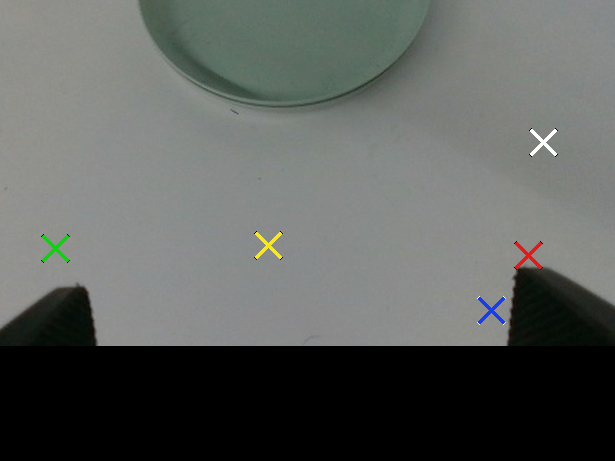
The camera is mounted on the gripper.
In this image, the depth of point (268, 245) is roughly 13.7 in.
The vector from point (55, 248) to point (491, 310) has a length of 9.5 in.
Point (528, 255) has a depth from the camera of 13.8 in.
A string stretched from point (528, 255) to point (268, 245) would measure 5.7 in.
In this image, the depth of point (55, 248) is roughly 13.5 in.
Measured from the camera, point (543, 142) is 15.0 in away.
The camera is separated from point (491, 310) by 13.3 in.
